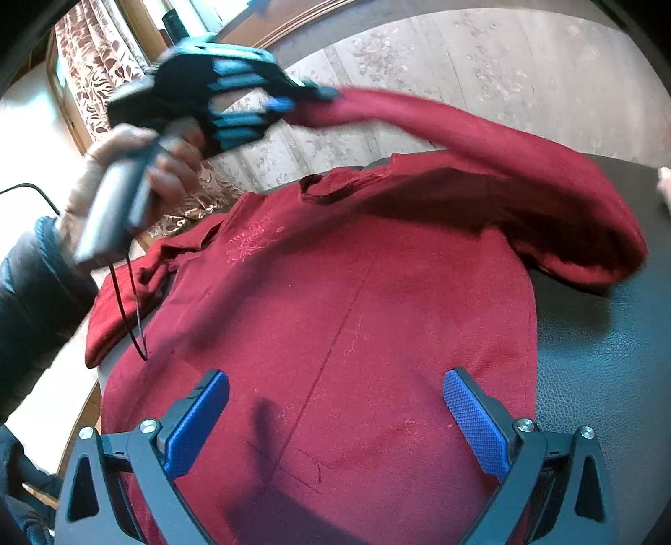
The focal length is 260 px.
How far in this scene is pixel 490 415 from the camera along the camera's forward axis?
0.227 ft

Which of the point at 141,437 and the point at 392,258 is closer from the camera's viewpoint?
the point at 141,437

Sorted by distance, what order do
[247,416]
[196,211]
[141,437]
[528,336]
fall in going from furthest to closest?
[196,211] → [247,416] → [528,336] → [141,437]

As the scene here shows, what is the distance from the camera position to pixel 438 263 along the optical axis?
0.172 metres

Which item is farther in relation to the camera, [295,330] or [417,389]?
[295,330]

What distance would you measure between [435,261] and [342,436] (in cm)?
13.0

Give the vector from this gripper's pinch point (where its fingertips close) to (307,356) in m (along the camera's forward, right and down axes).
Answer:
(0.029, -0.019, 0.004)

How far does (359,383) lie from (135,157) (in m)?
0.197

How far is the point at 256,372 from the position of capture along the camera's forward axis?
0.527 feet

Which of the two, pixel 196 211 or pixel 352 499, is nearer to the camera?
pixel 352 499

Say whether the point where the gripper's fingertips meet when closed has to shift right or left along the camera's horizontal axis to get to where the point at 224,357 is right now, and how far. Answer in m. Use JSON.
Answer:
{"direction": "left", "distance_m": 0.085}

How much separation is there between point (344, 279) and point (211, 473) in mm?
164

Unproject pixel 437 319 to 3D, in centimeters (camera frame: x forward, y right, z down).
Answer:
(14.5, 6.0, 1.6)

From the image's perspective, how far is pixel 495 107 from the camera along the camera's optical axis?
0.873 ft

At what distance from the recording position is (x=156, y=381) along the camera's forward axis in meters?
0.185

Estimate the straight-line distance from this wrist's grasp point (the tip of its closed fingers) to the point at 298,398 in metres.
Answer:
0.035

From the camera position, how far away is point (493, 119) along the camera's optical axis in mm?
283

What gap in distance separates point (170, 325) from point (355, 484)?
9.61 inches

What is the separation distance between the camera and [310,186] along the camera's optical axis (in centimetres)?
31.0

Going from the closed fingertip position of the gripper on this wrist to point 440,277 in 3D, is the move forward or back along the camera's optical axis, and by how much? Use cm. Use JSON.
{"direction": "forward", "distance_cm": 3.5}

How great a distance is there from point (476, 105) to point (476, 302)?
1.176 feet

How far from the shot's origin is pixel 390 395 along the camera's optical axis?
4.81 inches

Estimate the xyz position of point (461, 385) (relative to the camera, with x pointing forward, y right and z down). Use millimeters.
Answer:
(91, 51, 38)

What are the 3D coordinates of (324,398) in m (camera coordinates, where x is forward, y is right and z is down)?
(0.134, -0.006, 0.059)

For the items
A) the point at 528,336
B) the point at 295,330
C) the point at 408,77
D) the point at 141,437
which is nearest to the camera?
the point at 141,437

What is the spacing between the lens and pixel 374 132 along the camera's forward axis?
16.01 inches

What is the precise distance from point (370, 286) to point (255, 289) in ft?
0.333
